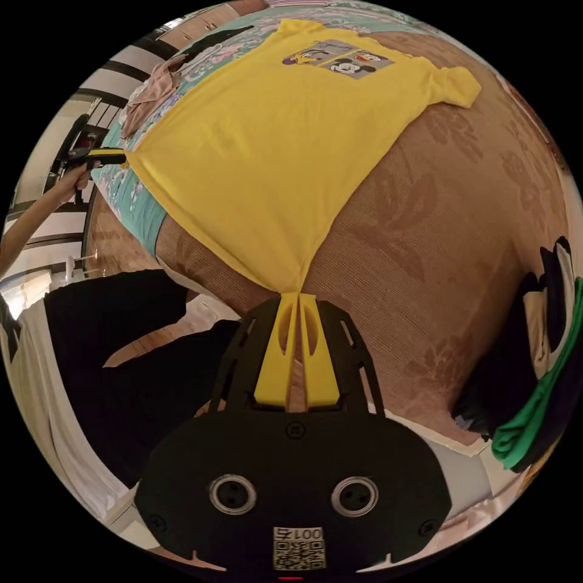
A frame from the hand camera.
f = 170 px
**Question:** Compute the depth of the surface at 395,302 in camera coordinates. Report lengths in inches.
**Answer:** About 7.1 inches

